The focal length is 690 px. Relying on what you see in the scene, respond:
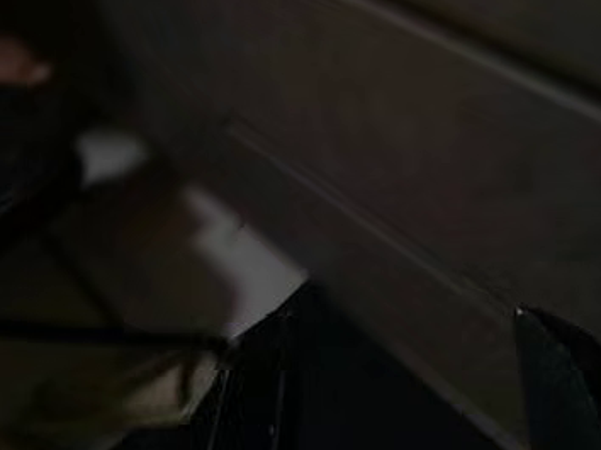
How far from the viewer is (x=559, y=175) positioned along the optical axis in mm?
370

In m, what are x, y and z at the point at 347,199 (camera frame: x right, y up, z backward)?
(0.044, 0.024, -0.631)

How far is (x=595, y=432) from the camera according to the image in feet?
0.258

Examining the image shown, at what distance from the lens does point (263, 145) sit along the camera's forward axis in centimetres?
71.0

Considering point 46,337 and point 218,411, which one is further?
point 46,337

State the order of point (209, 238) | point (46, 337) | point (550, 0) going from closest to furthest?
1. point (550, 0)
2. point (46, 337)
3. point (209, 238)

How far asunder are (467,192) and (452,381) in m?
0.368

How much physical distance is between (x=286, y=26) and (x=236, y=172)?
0.357 metres

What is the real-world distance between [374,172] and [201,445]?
47.8 centimetres

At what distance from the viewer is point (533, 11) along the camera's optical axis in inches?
12.14

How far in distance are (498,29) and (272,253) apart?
0.695m

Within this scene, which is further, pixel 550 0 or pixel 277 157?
pixel 277 157

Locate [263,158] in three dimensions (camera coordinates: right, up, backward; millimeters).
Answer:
(-38, 71, -739)

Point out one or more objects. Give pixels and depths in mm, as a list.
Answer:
- drawer fronts (455, 82): 389 mm

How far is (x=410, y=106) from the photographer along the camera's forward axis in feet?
1.455

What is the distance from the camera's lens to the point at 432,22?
14.65 inches

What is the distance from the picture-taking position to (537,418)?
9.9 centimetres

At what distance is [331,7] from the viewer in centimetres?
44.2
